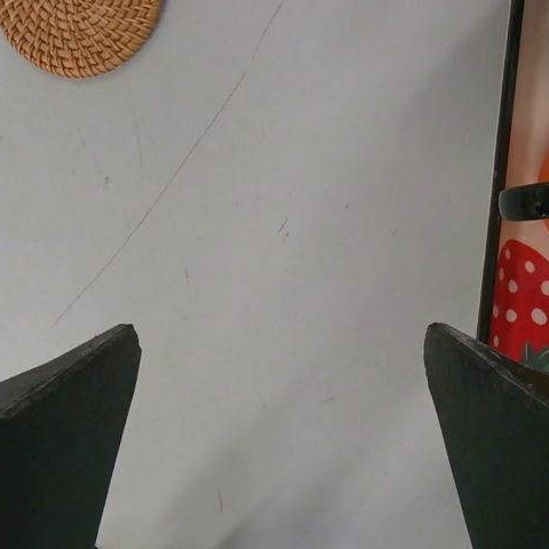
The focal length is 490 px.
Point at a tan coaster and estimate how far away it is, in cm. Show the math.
Location: (77, 37)
Opposite edges: (8, 38), (145, 38)
Apparent size = 145 - 8 = 137 px
True size ≈ 8.1 cm
Depth = focal length · true size / apparent size = 490 · 8.1 / 137 = 29.0 cm
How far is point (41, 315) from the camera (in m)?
0.297
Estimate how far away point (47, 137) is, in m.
0.285
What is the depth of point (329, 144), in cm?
27.5
